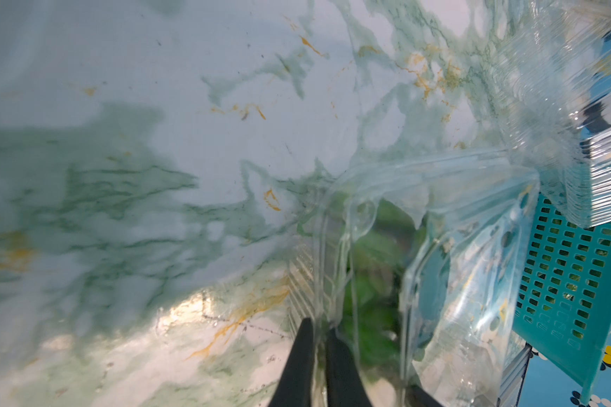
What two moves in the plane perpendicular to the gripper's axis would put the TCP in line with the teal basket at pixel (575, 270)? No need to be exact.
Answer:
289 millimetres to the right and 99 millimetres down
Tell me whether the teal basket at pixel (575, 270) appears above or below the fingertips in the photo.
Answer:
above
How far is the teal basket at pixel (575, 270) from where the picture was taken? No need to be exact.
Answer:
261 millimetres
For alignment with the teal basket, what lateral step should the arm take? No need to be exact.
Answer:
289 millimetres to the right
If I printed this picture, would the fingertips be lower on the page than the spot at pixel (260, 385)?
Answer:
no
